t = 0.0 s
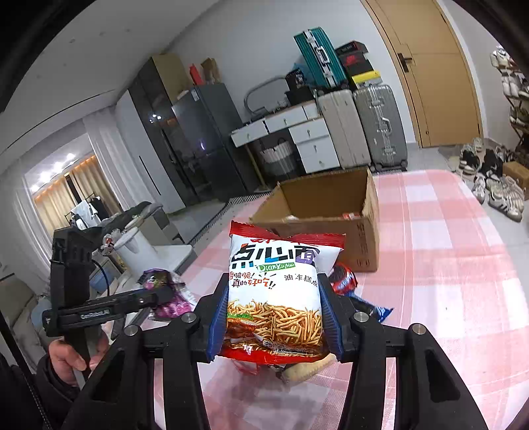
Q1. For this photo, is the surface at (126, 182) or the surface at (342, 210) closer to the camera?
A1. The surface at (342, 210)

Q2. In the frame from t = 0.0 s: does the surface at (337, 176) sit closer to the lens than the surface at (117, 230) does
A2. Yes

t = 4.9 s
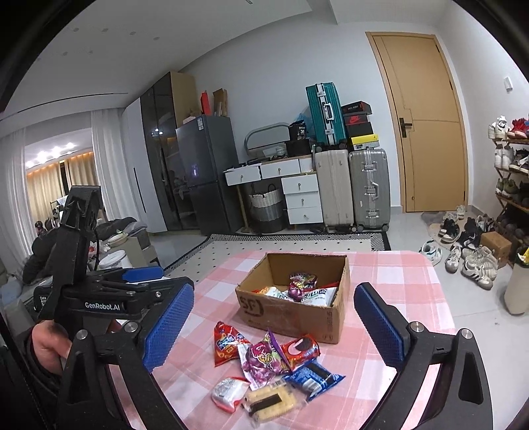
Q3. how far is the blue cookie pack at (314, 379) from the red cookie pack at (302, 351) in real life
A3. About 0.2 feet

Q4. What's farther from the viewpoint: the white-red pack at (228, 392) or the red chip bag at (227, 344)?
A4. The red chip bag

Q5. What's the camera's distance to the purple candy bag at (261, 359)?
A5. About 1.0 feet

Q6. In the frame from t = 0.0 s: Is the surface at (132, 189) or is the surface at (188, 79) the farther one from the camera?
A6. The surface at (132, 189)

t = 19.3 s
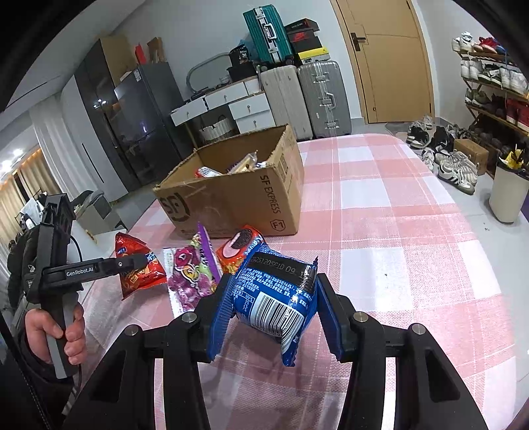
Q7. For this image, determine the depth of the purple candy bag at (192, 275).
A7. About 0.8 feet

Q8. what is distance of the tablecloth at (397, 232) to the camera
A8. About 0.8 feet

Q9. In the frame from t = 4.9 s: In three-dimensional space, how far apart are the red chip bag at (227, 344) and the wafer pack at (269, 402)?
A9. About 0.5 feet

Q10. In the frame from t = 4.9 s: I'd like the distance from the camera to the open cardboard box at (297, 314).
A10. About 1.2 feet

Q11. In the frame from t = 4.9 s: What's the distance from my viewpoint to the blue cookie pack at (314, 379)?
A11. About 0.9 feet

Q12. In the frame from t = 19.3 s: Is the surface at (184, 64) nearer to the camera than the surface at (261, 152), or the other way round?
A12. The surface at (261, 152)

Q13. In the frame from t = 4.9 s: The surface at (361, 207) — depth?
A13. About 6.5 feet

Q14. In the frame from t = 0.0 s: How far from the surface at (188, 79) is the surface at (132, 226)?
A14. About 8.5 feet

